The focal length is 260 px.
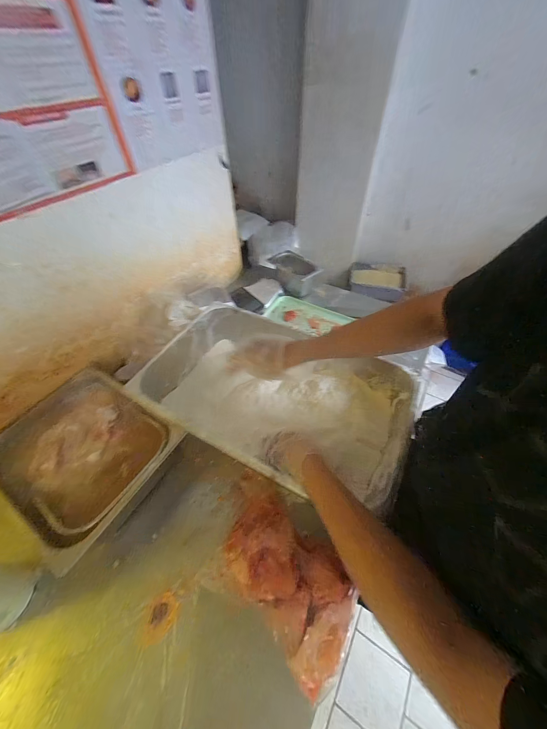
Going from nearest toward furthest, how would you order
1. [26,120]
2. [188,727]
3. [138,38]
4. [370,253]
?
[188,727] < [26,120] < [138,38] < [370,253]

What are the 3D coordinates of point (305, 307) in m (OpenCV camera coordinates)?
(0.108, -0.190, 0.854)

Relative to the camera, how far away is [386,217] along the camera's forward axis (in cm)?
160.9

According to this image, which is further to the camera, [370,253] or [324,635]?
[370,253]

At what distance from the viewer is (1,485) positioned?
1.484 ft

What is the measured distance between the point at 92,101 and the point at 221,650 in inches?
35.62

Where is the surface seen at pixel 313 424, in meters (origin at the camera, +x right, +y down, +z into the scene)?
(0.089, 0.133, 0.567)

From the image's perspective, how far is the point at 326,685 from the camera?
0.347m

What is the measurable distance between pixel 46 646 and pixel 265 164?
1928 millimetres

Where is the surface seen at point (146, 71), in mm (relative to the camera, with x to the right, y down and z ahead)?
(-243, -562, 492)

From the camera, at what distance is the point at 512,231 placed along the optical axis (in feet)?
5.088

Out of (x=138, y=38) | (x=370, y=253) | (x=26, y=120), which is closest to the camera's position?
(x=26, y=120)

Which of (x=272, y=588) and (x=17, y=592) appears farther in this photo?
(x=17, y=592)

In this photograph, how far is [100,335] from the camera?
1.982 feet

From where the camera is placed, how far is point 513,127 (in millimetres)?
1111

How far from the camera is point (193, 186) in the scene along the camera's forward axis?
68.0cm

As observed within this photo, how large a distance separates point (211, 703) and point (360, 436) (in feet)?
1.509

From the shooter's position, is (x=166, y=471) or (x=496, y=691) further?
(x=166, y=471)

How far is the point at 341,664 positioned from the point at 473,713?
0.235 metres

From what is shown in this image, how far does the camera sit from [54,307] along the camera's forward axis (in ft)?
1.697

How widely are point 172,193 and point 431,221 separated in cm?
162.5

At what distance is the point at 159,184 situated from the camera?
1.999 feet

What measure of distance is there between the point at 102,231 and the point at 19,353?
0.976ft
